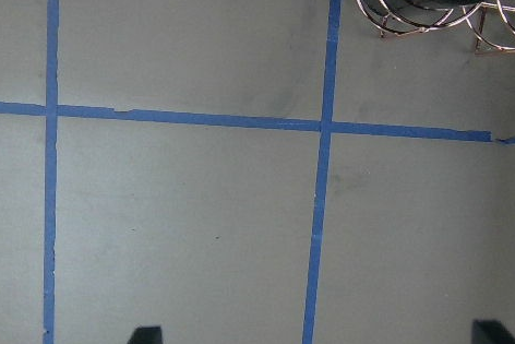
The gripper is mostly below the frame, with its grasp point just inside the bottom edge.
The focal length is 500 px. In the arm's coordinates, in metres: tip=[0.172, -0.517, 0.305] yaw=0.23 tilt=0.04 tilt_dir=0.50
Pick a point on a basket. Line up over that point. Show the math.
Basket: pixel (500, 8)
Where the gripper would land: (278, 184)
Offset right in the picture ≈ 0.160 m
Offset up in the picture ≈ 0.139 m
Picture right, in the arm's axes = (cos(yaw), sin(yaw)) = (cos(0.23), sin(0.23)) = (0.974, 0.228)
Picture up, in the arm's axes = (-sin(yaw), cos(yaw)) = (-0.228, 0.974)
Move = offset right × picture right + offset up × picture up = 0.160 × (0.974, 0.228) + 0.139 × (-0.228, 0.974) = (0.124, 0.172) m
Target = tip + move = (0.172, -0.517) + (0.124, 0.172) = (0.296, -0.345) m
Distance to move = √(0.124² + 0.172²) = 0.212 m
Lined up before the move (within 0.02 m)? 0.212 ≥ 0.02, so no
